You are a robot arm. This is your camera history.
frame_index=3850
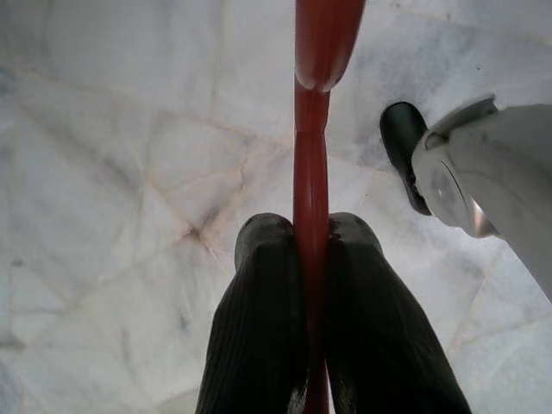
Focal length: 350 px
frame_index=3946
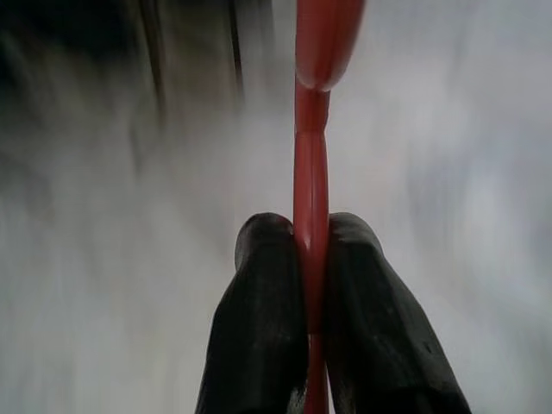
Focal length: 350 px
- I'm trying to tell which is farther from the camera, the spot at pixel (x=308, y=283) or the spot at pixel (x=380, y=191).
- the spot at pixel (x=380, y=191)
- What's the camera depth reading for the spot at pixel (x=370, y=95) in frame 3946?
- about 79.1 centimetres
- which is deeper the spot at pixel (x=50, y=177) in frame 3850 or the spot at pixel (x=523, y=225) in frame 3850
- the spot at pixel (x=50, y=177) in frame 3850
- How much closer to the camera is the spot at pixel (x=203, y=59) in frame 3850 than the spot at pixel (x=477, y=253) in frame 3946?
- 11.9 centimetres
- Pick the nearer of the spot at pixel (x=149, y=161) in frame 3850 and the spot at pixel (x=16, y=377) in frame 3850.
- the spot at pixel (x=149, y=161) in frame 3850
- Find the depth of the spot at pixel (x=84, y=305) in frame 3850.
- about 79.7 centimetres
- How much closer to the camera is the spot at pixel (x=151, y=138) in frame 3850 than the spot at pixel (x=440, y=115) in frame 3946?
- 10.5 centimetres
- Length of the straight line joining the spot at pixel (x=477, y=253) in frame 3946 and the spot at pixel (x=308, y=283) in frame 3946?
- about 76.1 centimetres
